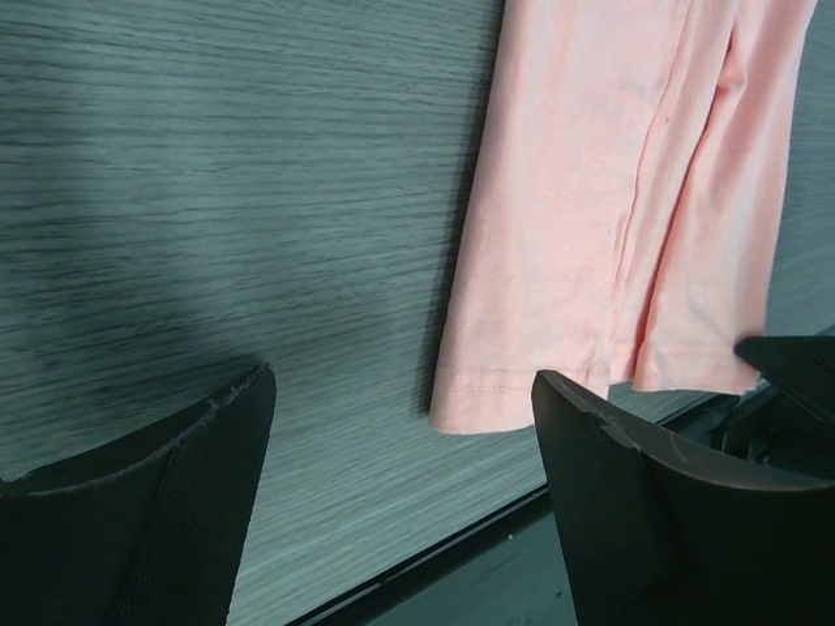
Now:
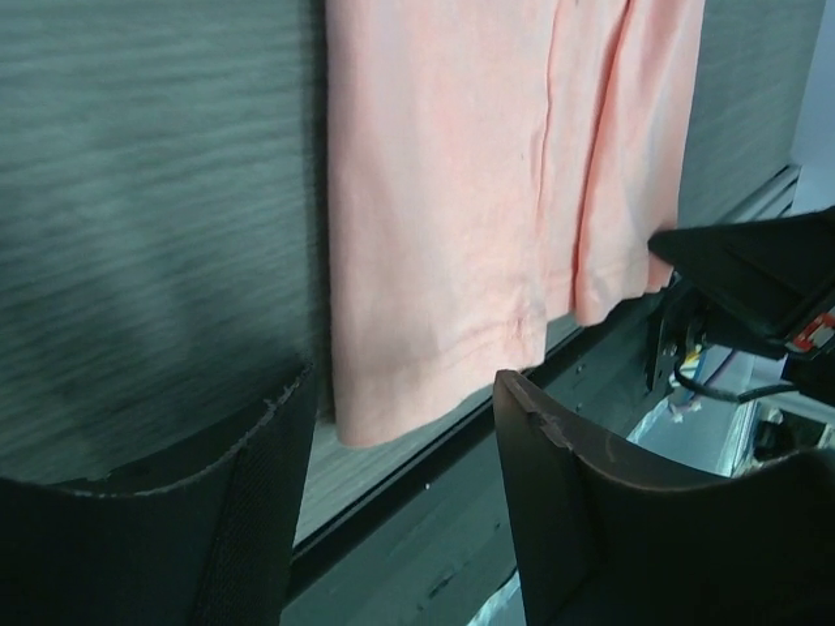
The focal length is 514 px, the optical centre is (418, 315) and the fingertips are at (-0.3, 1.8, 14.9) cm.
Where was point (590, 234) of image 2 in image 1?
[658, 309]
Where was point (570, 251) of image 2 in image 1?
[637, 324]
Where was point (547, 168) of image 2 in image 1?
[627, 246]
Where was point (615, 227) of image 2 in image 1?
[681, 311]
